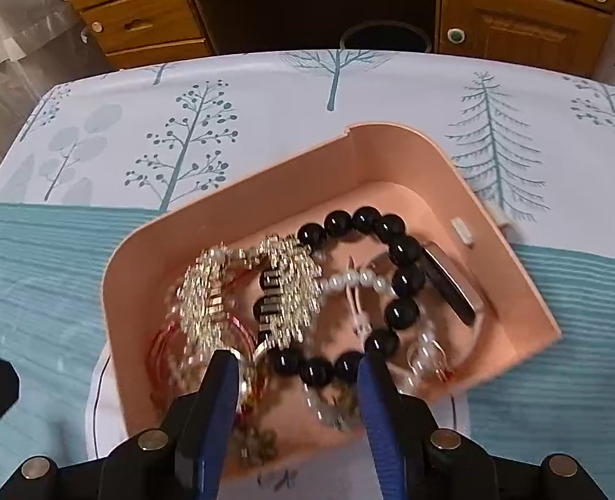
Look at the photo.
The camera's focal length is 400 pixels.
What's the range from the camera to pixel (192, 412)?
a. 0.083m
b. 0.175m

a

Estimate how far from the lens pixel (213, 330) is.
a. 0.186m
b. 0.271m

a

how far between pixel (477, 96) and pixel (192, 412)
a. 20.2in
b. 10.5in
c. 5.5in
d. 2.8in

b

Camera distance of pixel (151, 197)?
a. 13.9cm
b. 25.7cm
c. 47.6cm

b

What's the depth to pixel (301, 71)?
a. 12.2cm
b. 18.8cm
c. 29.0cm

c

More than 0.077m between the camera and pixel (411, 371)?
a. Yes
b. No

a

